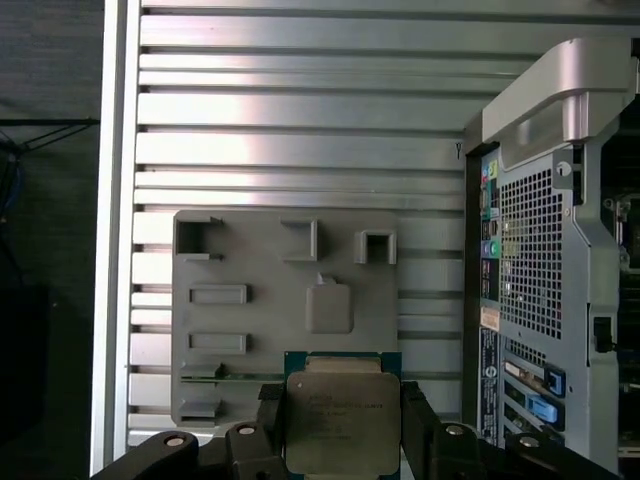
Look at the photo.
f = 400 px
[request] Would pixel column 150, row 135 be more than 190 millimetres from the camera in this shot?
[reply] Yes.
[request] between pixel column 152, row 45 and pixel column 66, row 204 which is further from camera
[reply] Pixel column 66, row 204.
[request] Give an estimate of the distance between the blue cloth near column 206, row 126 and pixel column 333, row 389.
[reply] Not found.
[request] Point to the cpu, then give the depth in millimeters.
[reply] column 340, row 421, 147 millimetres
